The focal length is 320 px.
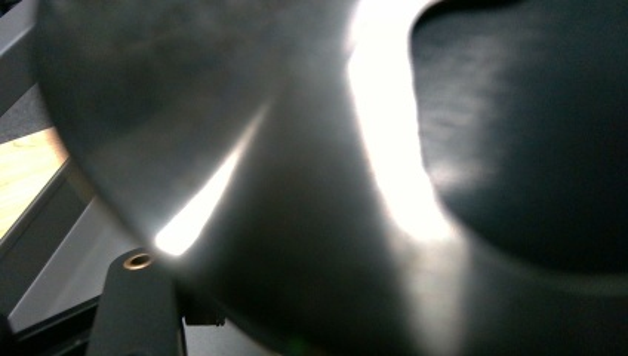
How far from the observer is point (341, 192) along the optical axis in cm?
16.3

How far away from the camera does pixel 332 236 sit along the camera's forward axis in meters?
0.14

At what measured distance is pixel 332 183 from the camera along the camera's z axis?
16.6cm
